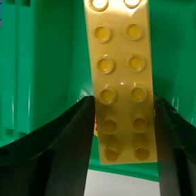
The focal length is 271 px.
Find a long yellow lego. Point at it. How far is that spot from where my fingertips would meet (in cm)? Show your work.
Where the fingertips would meet: pixel (123, 103), depth ≈ 14.9 cm
Long yellow lego: pixel (119, 68), depth ≈ 13.5 cm
Forward = object depth − fingertip depth = 13.5 − 14.9 = -1.4 cm
Right of the fingertips ≈ -0.1 cm
Down from the fingertips ≈ -1.9 cm
Straight-line distance = √(forward² + right² + down²) = √((-1.4)² + (-0.1)² + (-1.9)²) = 2.4 cm
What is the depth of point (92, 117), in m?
0.14
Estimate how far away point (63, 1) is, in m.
0.19
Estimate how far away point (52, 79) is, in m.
0.20
